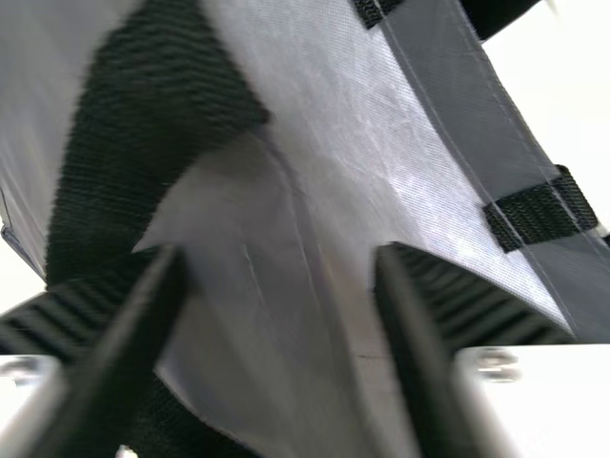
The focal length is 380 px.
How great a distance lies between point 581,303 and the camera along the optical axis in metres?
0.160

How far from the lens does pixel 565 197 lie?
0.143 metres

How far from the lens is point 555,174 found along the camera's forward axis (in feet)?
0.463

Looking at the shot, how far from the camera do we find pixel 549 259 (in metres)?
0.159

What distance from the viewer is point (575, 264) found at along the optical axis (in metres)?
0.154

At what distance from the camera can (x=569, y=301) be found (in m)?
0.164

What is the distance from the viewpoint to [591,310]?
160 mm

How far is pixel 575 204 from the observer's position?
0.466 ft

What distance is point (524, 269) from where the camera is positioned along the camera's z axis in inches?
6.62

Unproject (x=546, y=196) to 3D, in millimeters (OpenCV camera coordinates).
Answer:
(95, -13, 146)
